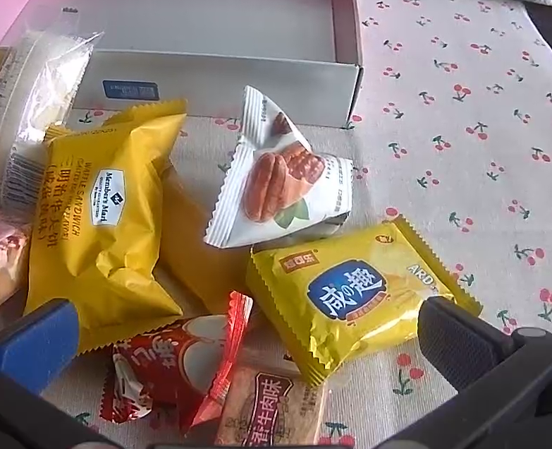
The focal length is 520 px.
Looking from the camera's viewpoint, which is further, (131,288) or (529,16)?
(529,16)

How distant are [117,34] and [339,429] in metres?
0.287

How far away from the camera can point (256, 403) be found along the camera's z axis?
178 mm

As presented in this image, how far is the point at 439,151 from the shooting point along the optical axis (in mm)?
293

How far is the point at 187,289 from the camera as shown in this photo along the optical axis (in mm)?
223

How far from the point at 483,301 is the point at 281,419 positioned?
116mm

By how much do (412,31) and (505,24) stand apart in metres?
0.100

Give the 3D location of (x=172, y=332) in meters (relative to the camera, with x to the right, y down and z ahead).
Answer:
(-0.035, 0.037, 0.175)

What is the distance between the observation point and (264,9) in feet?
1.184

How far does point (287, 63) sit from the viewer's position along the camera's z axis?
0.853 ft

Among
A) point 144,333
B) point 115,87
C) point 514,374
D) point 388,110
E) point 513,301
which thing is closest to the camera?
point 514,374

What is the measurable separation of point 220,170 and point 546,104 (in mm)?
234

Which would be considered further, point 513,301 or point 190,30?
point 190,30

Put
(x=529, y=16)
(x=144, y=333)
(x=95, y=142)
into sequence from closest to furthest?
(x=144, y=333) < (x=95, y=142) < (x=529, y=16)

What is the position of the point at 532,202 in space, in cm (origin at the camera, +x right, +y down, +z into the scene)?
(14.5, -1.0, 27.2)

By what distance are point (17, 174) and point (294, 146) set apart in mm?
132

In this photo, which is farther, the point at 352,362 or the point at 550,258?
the point at 550,258

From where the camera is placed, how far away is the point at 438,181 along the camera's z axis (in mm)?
278

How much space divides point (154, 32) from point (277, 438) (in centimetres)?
27.7

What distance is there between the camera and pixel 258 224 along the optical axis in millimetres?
201

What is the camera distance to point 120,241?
0.192m

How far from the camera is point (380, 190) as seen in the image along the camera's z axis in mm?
270

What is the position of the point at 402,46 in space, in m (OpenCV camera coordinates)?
(0.092, -0.126, 0.355)
